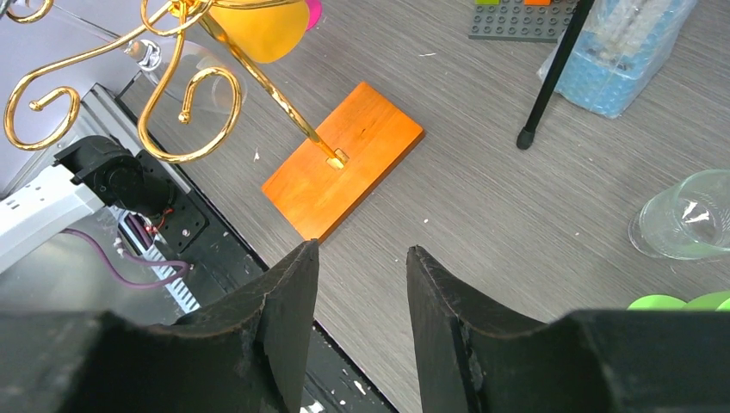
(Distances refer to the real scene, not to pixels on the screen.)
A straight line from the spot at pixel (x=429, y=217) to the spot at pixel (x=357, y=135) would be fifteen centimetres long.
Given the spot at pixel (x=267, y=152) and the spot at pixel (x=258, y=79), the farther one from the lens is the spot at pixel (x=267, y=152).
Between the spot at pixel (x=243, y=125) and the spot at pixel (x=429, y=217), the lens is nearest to the spot at pixel (x=429, y=217).
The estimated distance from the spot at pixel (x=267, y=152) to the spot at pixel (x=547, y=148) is thirty-nine centimetres.
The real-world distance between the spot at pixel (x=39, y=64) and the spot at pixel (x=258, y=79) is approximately fifty-five centimetres.
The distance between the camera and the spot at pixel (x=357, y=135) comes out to fifty-one centimetres.
